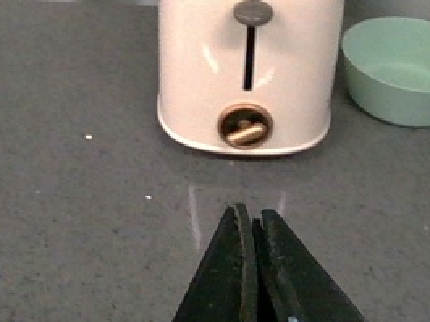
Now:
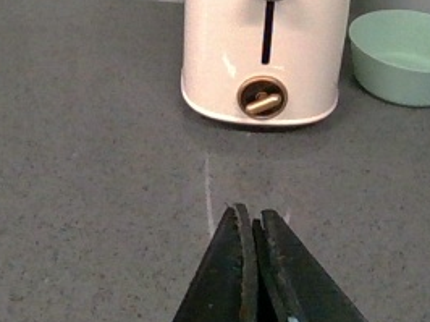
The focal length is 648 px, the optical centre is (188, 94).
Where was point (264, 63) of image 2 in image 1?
[246, 90]
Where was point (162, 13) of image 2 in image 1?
[141, 19]
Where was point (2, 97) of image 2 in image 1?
out of view
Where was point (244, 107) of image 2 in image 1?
[226, 137]
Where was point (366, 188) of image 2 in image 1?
[360, 227]
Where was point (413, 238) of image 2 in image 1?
[412, 289]
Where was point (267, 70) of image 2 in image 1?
[250, 97]
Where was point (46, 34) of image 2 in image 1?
[15, 45]
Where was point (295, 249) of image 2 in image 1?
on the gripper
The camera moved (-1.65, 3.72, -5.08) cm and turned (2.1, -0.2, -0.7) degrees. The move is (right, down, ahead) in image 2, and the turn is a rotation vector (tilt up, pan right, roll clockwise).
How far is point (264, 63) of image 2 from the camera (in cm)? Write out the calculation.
Same point in image 1: (246, 90)
Lens distortion: small
Without the rotation = (246, 90) rotated by (-2.1, 0.2, 0.7) degrees = (248, 114)
Shift in y = 114 - 63 = 51 px
Pixels from centre = 114 - 94 = 20 px
Depth = (focal length × move down - pixels from centre × move ahead) / shift = (648 × 3.72 - 20 × (-5.08)) / 51 = (2410.56 - (-101.6)) / 51 = 2512.16 / 51 = 49.3 cm
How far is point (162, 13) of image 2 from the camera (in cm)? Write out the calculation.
Same point in image 1: (141, 19)
Lens distortion: small
Without the rotation = (141, 19) rotated by (-2.1, 0.2, 0.7) degrees = (144, 42)
Shift in y = 42 - 13 = 29 px
Pixels from centre = 42 - 94 = -52 px
Depth = (focal length × move down - pixels from centre × move ahead) / shift = (648 × 3.72 - (-52) × (-5.08)) / 29 = (2410.56 - 264.16) / 29 = 2146.4 / 29 = 74.0 cm
